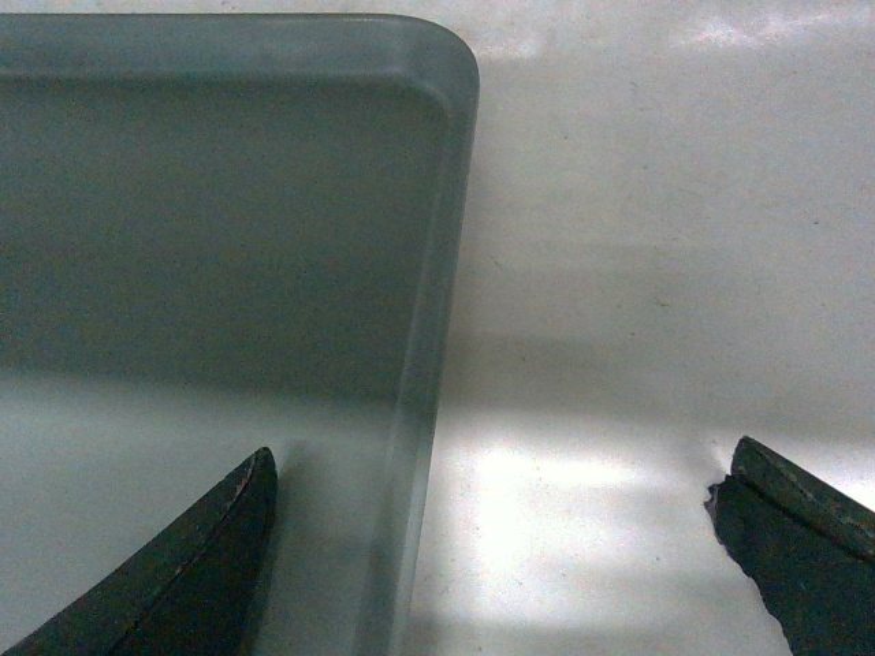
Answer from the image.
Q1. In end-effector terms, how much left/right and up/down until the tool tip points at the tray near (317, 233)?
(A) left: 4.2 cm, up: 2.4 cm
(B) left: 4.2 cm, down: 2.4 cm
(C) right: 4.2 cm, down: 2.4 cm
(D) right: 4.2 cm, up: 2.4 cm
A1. A

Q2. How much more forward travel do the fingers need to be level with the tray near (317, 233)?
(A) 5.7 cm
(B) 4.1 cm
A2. A

